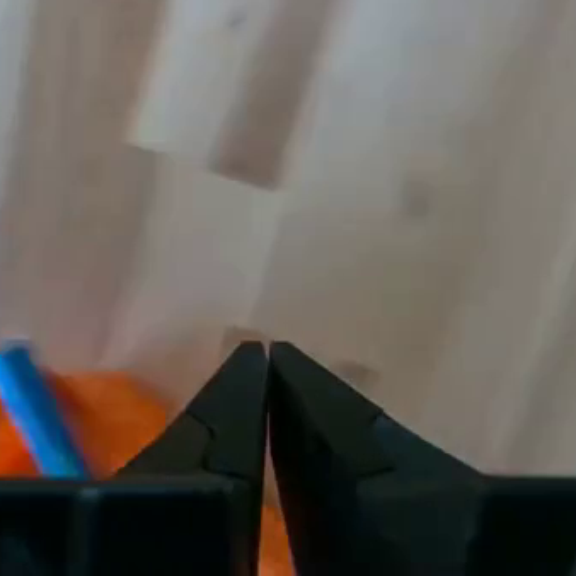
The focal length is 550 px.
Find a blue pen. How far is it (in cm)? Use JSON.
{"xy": [33, 409], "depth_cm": 15.1}
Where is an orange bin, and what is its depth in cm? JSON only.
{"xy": [16, 457], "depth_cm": 16.4}
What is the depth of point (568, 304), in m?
0.160
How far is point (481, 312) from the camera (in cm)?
16.1
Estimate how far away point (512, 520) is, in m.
0.035
